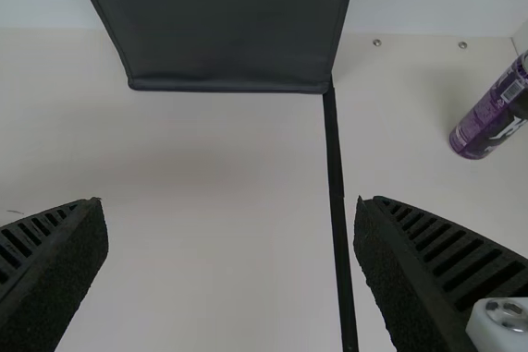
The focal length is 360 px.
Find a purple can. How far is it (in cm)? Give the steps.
Location: (501, 106)
Endpoints: (490, 88), (527, 121)
Span in pixels = sqrt((527 - 490)^2 + (121 - 88)^2) = 50 px
Physical span ≈ 5.5 cm
Distance from the camera = focal length * physical span / span in pixels = 360 * 5.5 / 50 = 39.6 cm
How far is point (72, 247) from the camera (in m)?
0.09
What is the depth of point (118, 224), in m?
0.45
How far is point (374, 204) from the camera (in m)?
0.10
